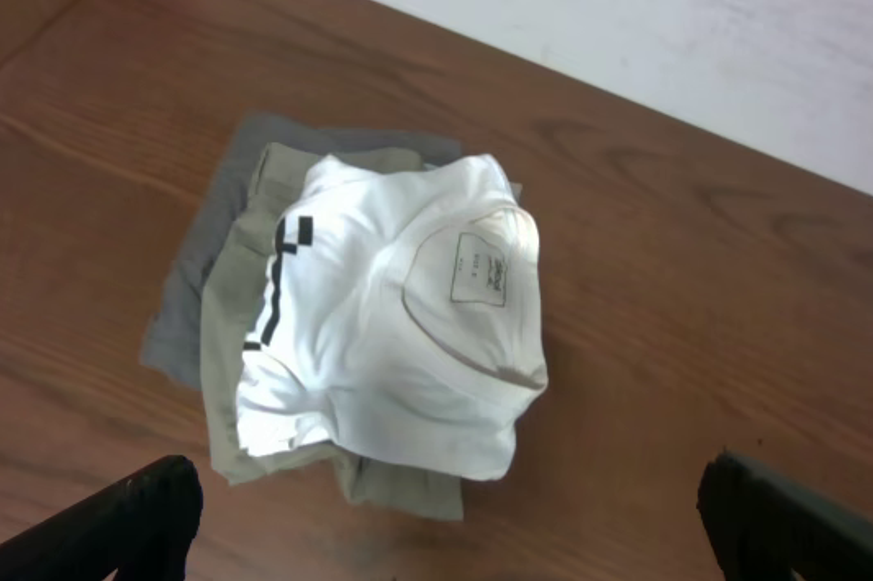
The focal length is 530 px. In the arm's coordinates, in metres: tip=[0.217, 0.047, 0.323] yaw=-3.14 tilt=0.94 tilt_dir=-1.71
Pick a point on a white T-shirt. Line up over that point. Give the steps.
White T-shirt: pixel (395, 367)
Spot straight below the gripper: (362, 542)
Gap right in the image ≈ 0.010 m
Gap up in the image ≈ 0.106 m
Image right, in the arm's axes = (cos(yaw), sin(yaw)) = (cos(-3.14), sin(-3.14)) = (-1.000, -0.002)
Image up, in the arm's axes = (-sin(yaw), cos(yaw)) = (0.002, -1.000)
Move = gap right · image right + gap up · image up = 0.010 · (-1.000, -0.002) + 0.106 · (0.002, -1.000) = (-0.010, -0.106) m
Goal = tip + move = (0.217, 0.047) + (-0.010, -0.106) = (0.207, -0.059) m
Distance to move = √((-0.010)² + (-0.106)²) = 0.106 m
Lined up before moving (within 0.02 m)? 0.106 ≥ 0.02, so no
